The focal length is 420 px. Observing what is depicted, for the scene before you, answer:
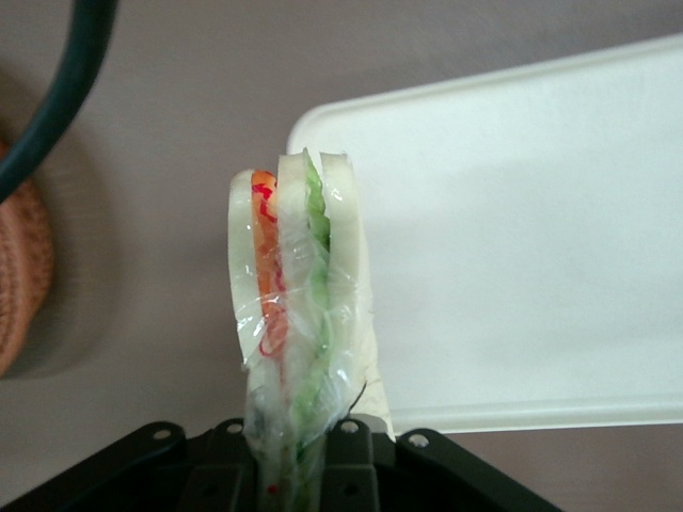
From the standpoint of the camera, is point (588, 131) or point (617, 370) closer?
point (588, 131)

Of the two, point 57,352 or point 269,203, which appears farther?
point 57,352

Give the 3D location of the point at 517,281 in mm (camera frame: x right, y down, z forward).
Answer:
(127, 14, 305)

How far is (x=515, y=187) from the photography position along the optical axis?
28.6 centimetres

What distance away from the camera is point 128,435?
111 millimetres

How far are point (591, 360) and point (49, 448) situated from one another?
521 millimetres

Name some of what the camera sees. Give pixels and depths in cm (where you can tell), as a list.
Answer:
- basket [22, 277]: 29.7 cm
- clear-wrapped sandwich [300, 299]

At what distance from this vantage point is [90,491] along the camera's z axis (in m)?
0.09

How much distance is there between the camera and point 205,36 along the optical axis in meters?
0.29

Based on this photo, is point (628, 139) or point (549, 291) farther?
point (549, 291)

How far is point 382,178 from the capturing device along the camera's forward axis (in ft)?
0.97

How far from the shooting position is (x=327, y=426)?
0.11 metres

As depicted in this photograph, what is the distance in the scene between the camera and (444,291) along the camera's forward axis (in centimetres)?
31.4

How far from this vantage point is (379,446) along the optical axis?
11.4 centimetres

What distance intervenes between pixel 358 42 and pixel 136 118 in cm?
17.6

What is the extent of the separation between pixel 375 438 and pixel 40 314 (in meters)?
0.39

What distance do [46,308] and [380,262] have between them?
1.008 ft

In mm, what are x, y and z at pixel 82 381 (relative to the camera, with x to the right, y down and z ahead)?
(-251, 115, 394)
